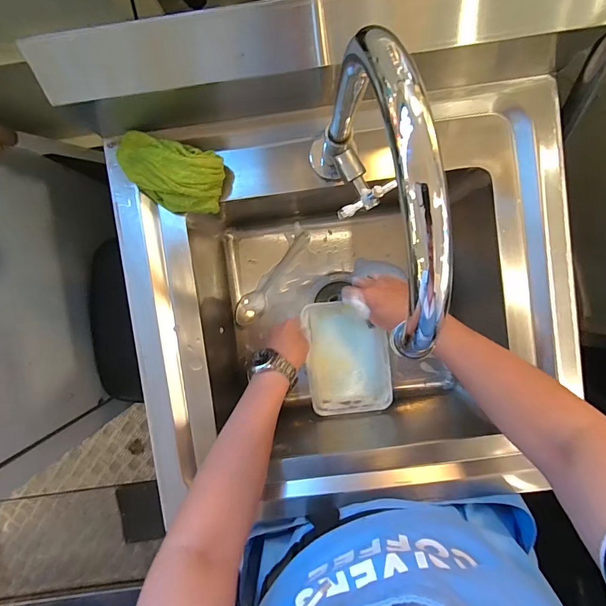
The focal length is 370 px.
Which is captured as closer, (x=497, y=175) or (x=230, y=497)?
(x=230, y=497)

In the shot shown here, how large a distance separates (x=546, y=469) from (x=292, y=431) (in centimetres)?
40.6

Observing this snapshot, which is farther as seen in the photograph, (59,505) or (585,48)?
(59,505)

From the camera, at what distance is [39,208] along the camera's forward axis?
2.242ft

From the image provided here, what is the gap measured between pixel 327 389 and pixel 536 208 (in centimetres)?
38.0

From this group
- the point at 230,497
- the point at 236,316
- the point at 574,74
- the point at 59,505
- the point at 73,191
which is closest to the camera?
the point at 230,497

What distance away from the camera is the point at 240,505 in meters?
0.351

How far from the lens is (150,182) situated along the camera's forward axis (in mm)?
397

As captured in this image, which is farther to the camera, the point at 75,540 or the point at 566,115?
the point at 75,540

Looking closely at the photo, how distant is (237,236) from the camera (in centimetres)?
61.6

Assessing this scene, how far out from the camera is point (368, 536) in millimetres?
336

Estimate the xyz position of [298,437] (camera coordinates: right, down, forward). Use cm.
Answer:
(-0.8, 22.8, 63.3)

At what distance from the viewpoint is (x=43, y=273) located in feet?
2.230

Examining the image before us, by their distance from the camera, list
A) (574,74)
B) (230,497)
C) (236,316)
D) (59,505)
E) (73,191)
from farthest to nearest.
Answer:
(59,505) > (73,191) > (236,316) > (574,74) > (230,497)

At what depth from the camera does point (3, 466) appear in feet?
1.867

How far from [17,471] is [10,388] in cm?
14.3

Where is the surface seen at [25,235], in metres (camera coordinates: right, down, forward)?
(-0.480, -0.117, 0.645)

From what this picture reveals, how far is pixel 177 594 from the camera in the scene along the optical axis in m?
0.273

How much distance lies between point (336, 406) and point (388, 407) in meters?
0.079

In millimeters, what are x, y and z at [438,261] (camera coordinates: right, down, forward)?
(54, -17, 149)

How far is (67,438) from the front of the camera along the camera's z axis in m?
0.732

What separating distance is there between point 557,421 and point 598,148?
55.8 cm

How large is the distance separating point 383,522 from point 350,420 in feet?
0.727
